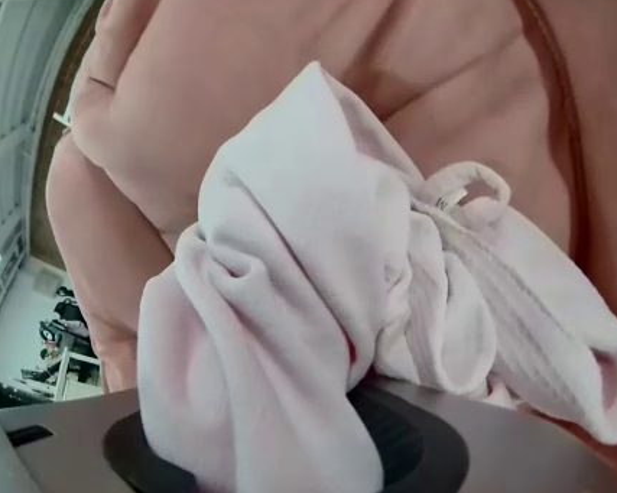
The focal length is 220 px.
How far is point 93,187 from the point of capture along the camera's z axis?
203mm

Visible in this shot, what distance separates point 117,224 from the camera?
0.221m

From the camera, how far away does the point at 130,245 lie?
0.754 feet

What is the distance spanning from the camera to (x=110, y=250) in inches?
8.62

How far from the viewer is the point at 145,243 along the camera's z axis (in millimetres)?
239

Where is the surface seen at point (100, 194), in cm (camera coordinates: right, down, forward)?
(-26.2, -7.3, 20.9)

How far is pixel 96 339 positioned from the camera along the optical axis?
0.229 m

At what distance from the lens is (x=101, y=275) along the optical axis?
219mm

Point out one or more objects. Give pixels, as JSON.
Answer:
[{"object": "pale pink cloth", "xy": [304, 268]}]

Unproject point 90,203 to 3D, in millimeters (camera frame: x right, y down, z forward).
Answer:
(-275, -63, 203)

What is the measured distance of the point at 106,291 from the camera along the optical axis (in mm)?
224
